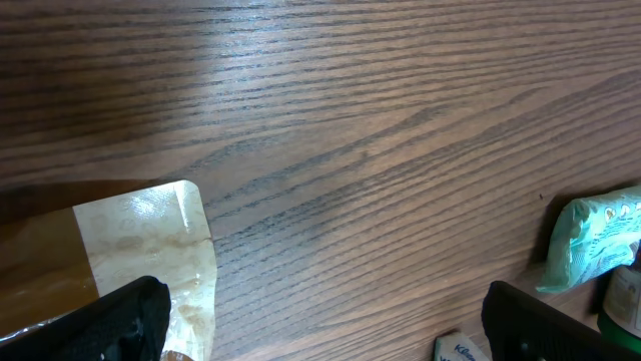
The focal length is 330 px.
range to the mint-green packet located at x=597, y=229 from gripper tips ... 24 centimeters
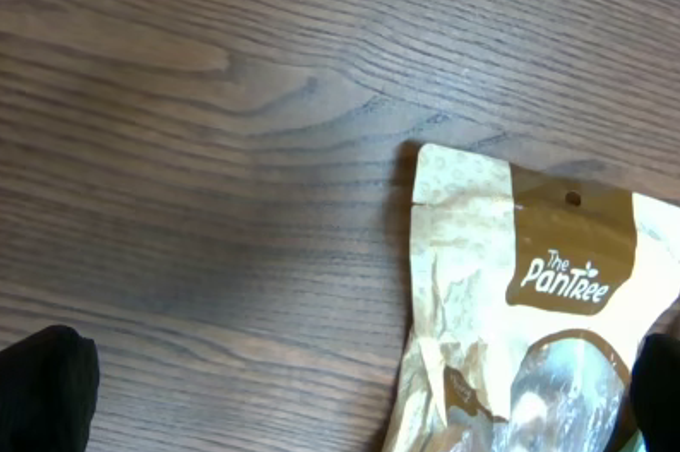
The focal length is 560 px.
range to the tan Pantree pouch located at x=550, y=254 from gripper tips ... 16 centimeters
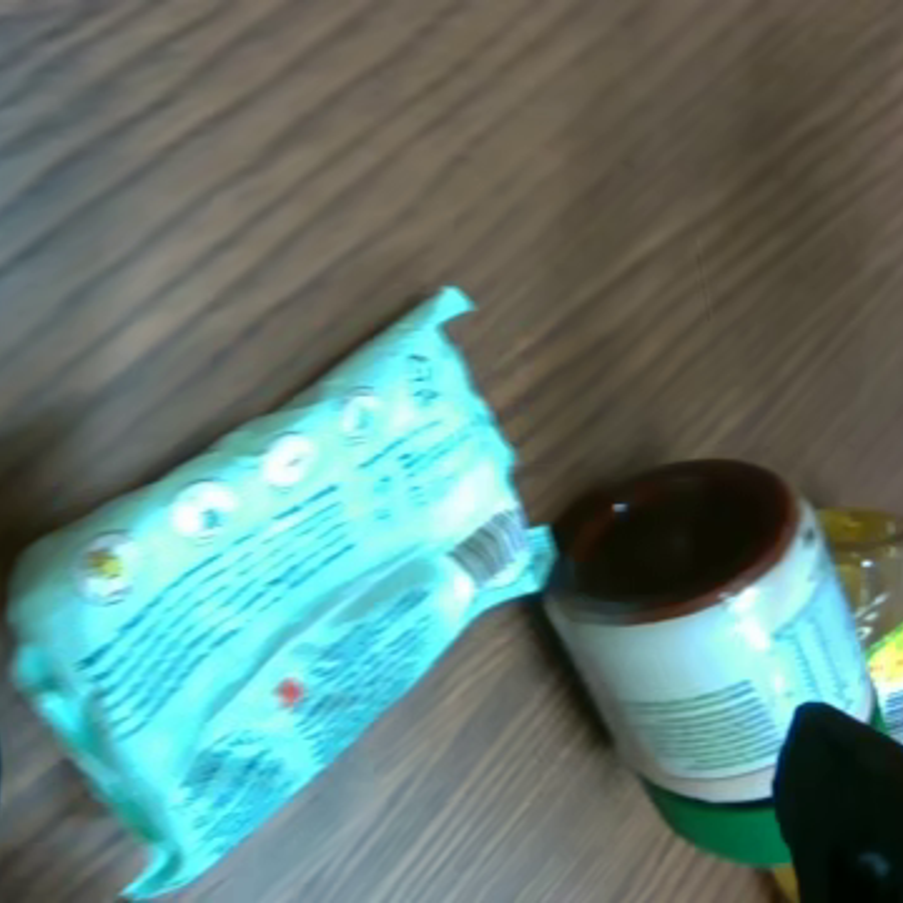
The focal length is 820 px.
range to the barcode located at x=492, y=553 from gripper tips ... 10 centimeters
